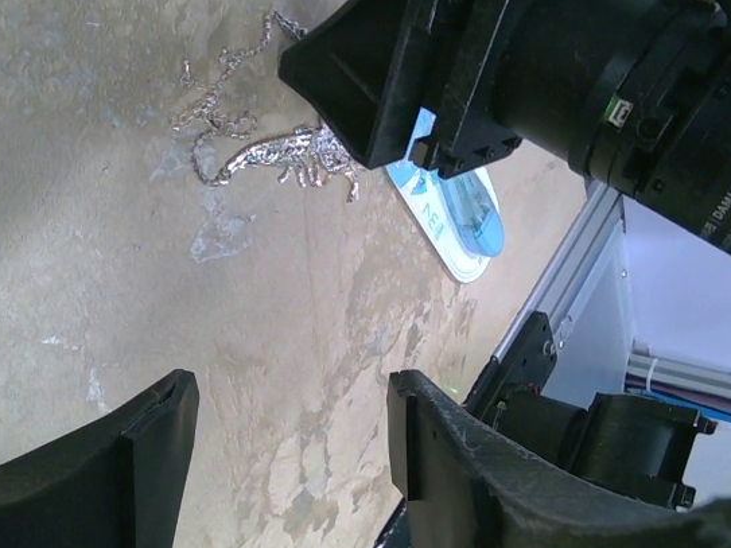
Which is the more faraway one, the spot at (x=171, y=28) or the spot at (x=283, y=183)? Tell me briefly.
The spot at (x=283, y=183) lies farther out.
I want to know how far the spot at (x=177, y=346) is from the camera. Tell me briefly.
Roughly 24.0 centimeters.
I need to know: is the spot at (x=447, y=121) over 30 centimeters from the camera?
No.
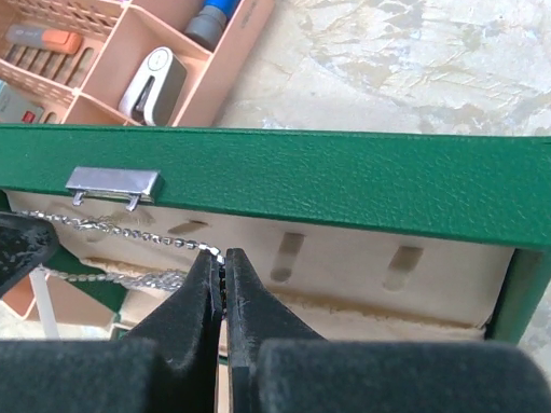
Which is the more faraway one, the spot at (x=413, y=315) or the spot at (x=86, y=93)? Tell me briefly.
The spot at (x=86, y=93) lies farther out.
I want to know how far the spot at (x=543, y=219) is from the camera. Tell me briefly.
Roughly 10.2 centimeters.
I need to know: is the spot at (x=258, y=53) over 30 centimeters from the camera?
Yes.
